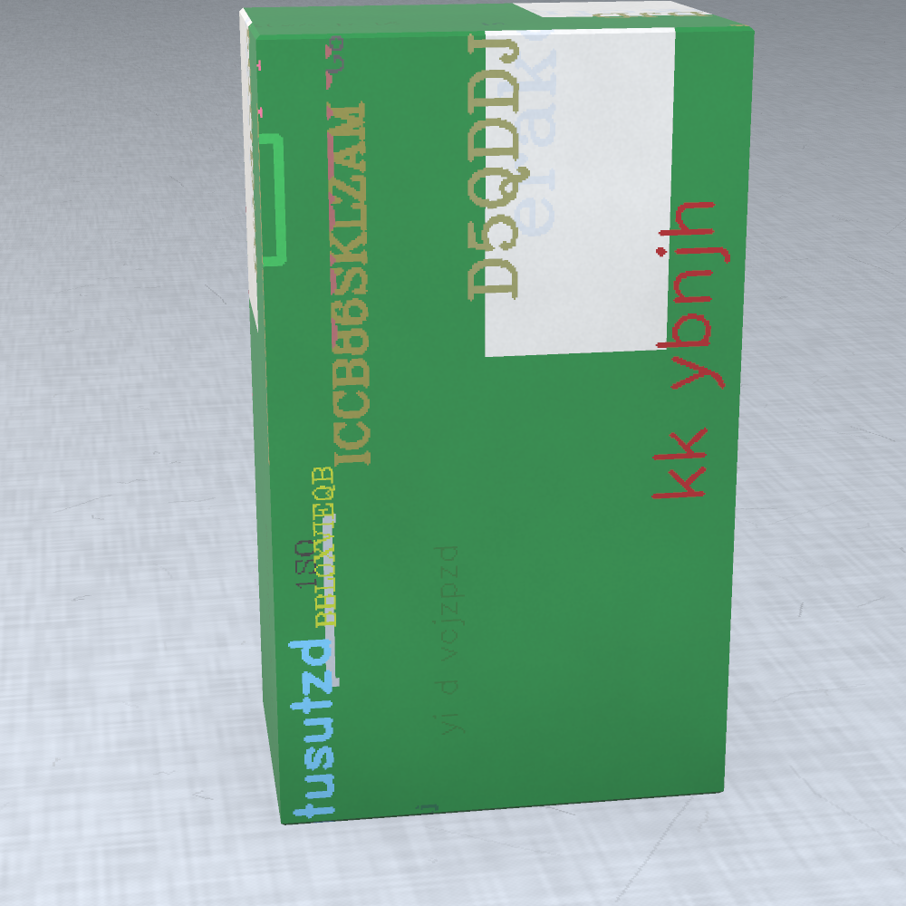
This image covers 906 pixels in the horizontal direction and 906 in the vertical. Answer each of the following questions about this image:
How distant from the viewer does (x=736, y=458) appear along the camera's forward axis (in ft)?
1.301

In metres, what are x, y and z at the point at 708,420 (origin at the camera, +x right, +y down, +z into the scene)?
(0.050, -0.006, 0.393)

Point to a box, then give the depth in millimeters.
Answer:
(495,399), 385 millimeters

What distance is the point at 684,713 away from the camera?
1.349ft

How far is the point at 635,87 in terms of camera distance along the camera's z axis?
37.2 centimetres

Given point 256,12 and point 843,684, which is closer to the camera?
point 256,12

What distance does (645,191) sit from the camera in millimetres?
378

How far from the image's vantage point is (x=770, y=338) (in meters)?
0.792

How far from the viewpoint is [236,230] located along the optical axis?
1008mm

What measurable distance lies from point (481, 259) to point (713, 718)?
4.28 inches

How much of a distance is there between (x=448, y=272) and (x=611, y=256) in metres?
0.031

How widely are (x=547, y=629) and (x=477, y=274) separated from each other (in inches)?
2.91

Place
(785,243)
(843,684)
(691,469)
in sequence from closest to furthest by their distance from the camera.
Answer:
1. (691,469)
2. (843,684)
3. (785,243)

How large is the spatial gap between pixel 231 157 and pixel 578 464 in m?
0.877

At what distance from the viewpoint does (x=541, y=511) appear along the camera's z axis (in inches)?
15.49

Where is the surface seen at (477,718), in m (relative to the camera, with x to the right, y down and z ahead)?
(0.005, 0.053, 0.405)

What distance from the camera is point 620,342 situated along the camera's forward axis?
0.386m

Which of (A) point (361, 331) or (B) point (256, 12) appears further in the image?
(B) point (256, 12)
